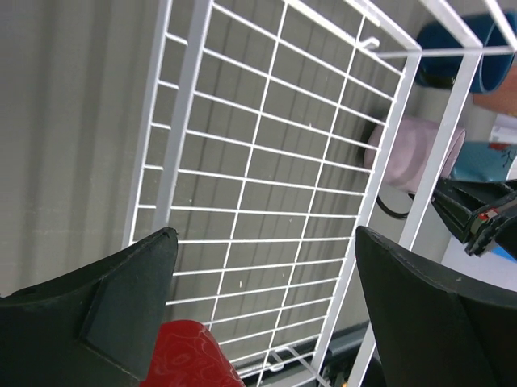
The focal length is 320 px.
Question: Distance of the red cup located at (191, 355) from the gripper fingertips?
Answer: Approximately 0.132 meters.

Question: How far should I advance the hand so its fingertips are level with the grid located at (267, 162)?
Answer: Approximately 0.145 meters.

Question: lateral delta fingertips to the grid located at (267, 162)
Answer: Right 0.003 meters.

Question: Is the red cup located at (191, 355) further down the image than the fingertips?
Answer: Yes.

